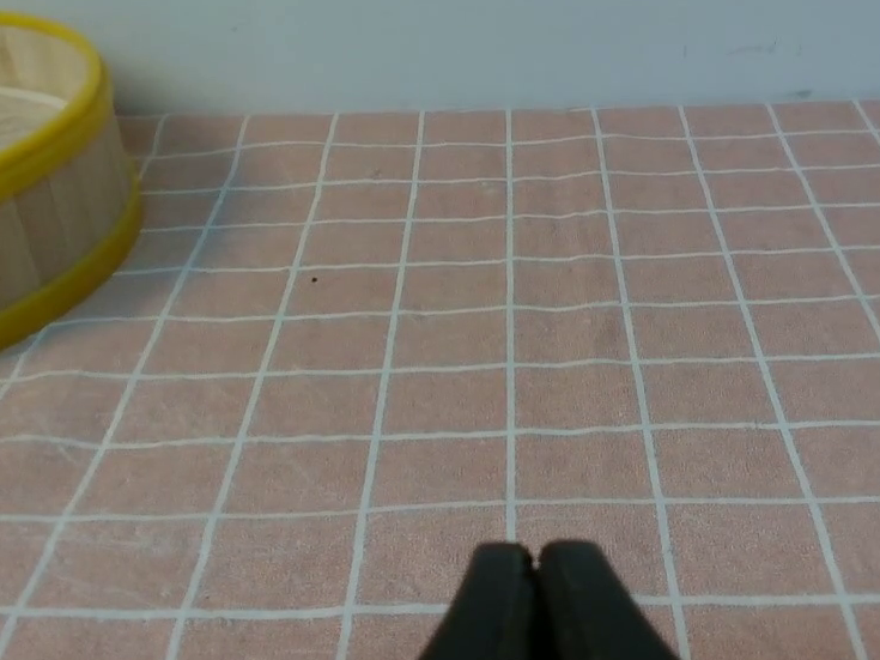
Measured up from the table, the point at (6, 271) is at 2.8 centimetres.
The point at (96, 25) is 5.4 centimetres above the table.
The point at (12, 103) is 3.1 centimetres above the table.
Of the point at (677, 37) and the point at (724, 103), the point at (677, 37) is higher.
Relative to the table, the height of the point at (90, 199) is 3.3 centimetres.
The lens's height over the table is 24.4 centimetres.
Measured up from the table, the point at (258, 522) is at 0.0 centimetres.
